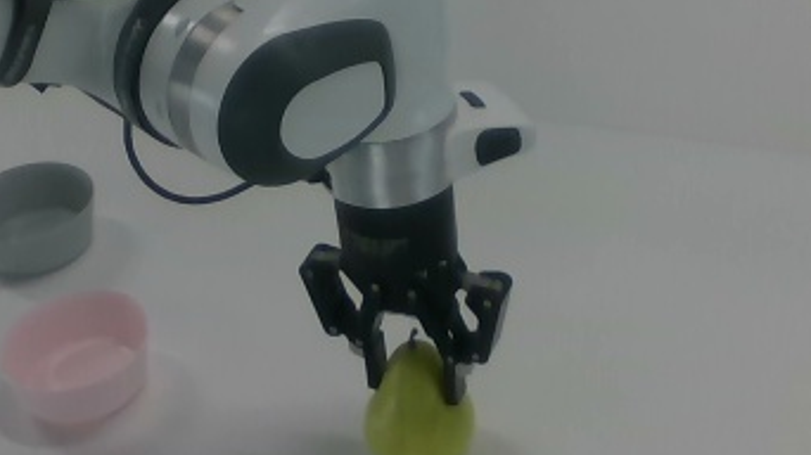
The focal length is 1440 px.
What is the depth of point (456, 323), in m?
0.941
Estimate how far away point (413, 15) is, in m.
0.787
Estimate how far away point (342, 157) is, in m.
0.836
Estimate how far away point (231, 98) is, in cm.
73.3
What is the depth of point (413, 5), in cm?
78.4
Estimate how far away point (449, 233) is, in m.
0.887
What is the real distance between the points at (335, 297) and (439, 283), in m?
0.086
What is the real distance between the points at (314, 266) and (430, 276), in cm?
8.3
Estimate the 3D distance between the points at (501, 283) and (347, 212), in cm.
11.2
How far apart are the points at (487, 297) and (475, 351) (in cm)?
4.8
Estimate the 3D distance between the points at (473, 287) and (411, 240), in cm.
6.2
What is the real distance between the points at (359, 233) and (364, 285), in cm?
5.8
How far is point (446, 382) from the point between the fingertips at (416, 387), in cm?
3.6
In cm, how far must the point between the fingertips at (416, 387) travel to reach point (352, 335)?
6.1
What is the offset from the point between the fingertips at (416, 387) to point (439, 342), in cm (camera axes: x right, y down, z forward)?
1.1, -3.7, -5.0
